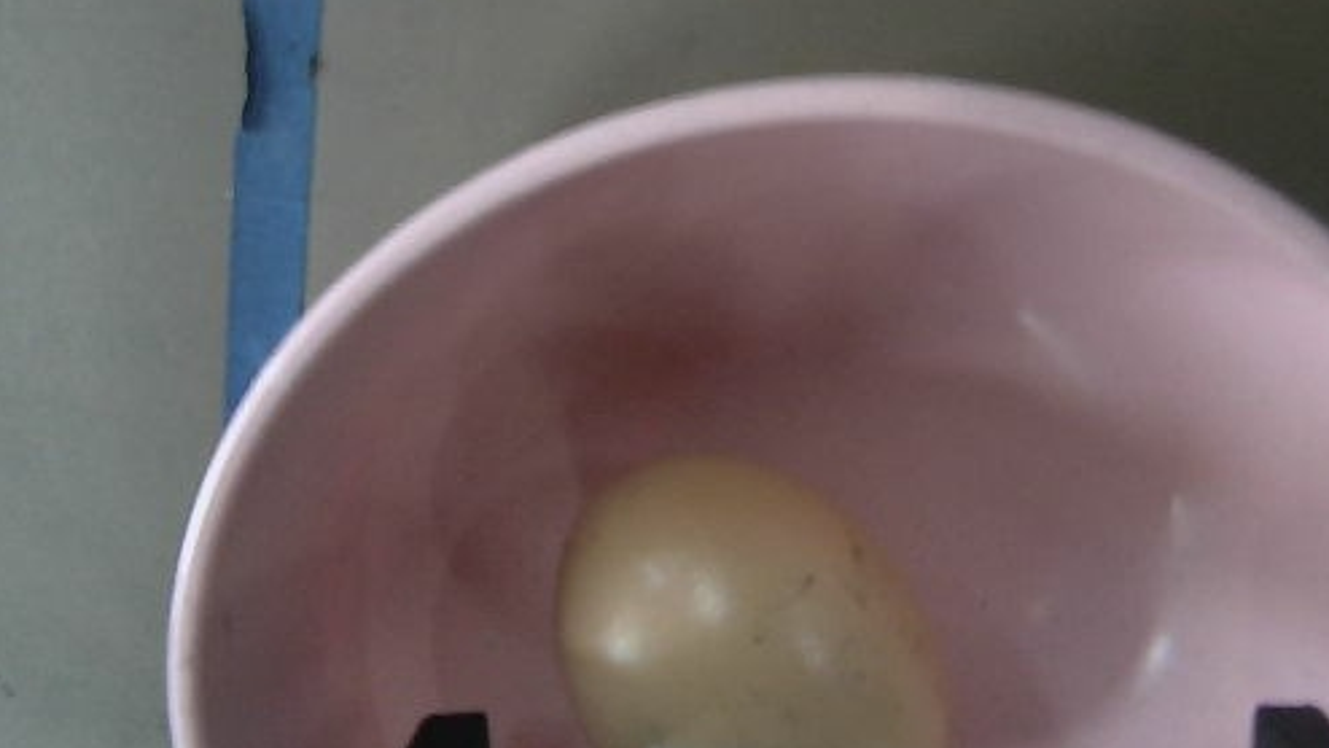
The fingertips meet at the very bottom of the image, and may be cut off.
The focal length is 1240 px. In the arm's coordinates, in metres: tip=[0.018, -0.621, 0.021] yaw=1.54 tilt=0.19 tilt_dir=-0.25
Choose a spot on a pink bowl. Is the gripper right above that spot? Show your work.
Pink bowl: pixel (1179, 477)
Where the gripper would land: (862, 738)
Offset right in the image ≈ 0.039 m
Offset up in the image ≈ 0.035 m
Image right, in the arm's axes = (cos(yaw), sin(yaw)) = (cos(1.54), sin(1.54)) = (0.031, 1.000)
Image up, in the arm's axes = (-sin(yaw), cos(yaw)) = (-1.000, 0.031)
Move = offset right × image right + offset up × image up = 0.039 × (0.031, 1.000) + 0.035 × (-1.000, 0.031) = (-0.034, 0.040) m
Goal = tip + move = (0.018, -0.621) + (-0.034, 0.040) = (-0.016, -0.581) m
Distance to move = √((-0.034)² + 0.040²) = 0.052 m
Lined up (within 0.02 m)? 0.052 ≥ 0.02, so no
